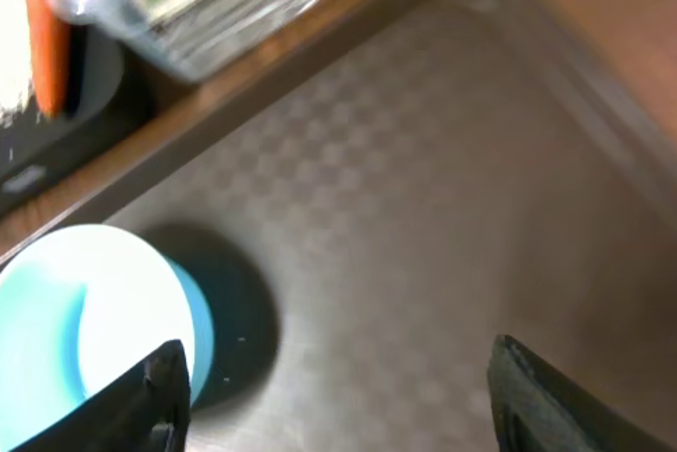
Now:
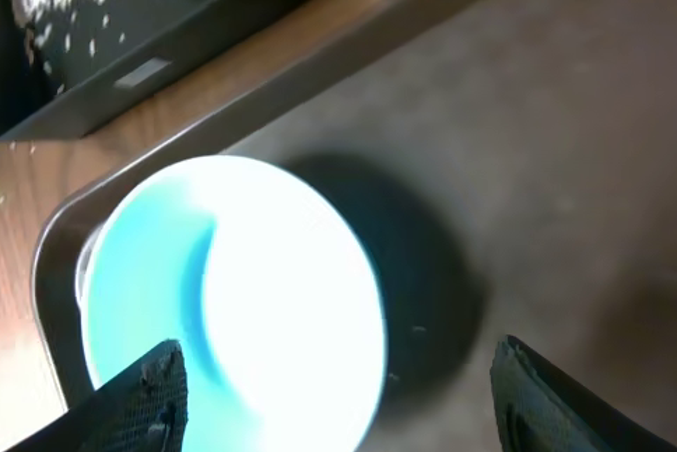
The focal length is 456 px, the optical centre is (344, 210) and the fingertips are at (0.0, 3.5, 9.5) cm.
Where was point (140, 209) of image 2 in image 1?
[22, 274]
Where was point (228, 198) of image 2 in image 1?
[96, 263]
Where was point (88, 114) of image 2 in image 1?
out of view
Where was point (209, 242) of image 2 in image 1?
[82, 306]
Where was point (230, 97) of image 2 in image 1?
[95, 189]
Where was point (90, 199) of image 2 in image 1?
out of view
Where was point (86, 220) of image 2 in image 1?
out of view
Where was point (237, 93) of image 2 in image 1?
[100, 185]
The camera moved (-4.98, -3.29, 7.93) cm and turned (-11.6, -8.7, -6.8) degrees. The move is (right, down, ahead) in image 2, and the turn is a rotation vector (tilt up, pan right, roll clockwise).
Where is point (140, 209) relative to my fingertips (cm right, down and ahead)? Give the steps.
Same point in image 1: (22, 274)
Lens distortion: small
Without the rotation = (22, 274) rotated by (11.6, 8.7, 6.8) degrees = (117, 148)
Disparity in y = 148 - 209 = -61 px
Pixels from centre = 148 - 210 = -62 px
Depth = (focal length * move down - pixels from centre * move ahead) / disparity = (456 * (-3.29) - (-62) * 7.93) / (-61) = (-1500.24 - (-491.66)) / (-61) = -1008.58 / (-61) = 16.5 cm
Right of the camera = (x - centre x) * depth / focal length = (140 - 344) * 16.5 / 456 = -7.4 cm
Down from the camera = (y - centre y) * depth / focal length = (209 - 210) * 16.5 / 456 = 0.0 cm
From the fingertips = (right, down, depth) - fingertips = (-7.4, 0.0, 16.5) - (0.0, 3.5, 9.5) = (-7.4, -3.5, 7.0) cm
Between the fingers? no
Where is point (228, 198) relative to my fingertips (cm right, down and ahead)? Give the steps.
Same point in image 1: (96, 263)
Lens distortion: small
Without the rotation = (96, 263) rotated by (11.6, 8.7, 6.8) degrees = (180, 146)
Disparity in y = 146 - 198 = -52 px
Pixels from centre = 146 - 210 = -64 px
Depth = (focal length * move down - pixels from centre * move ahead) / disparity = (456 * (-3.29) - (-64) * 7.93) / (-52) = (-1500.24 - (-507.52)) / (-52) = -992.72 / (-52) = 19.1 cm
Right of the camera = (x - centre x) * depth / focal length = (228 - 344) * 19.1 / 456 = -4.9 cm
Down from the camera = (y - centre y) * depth / focal length = (198 - 210) * 19.1 / 456 = -0.5 cm
From the fingertips = (right, down, depth) - fingertips = (-4.9, -0.5, 19.1) - (0.0, 3.5, 9.5) = (-4.9, -4.0, 9.6) cm
Between the fingers? no
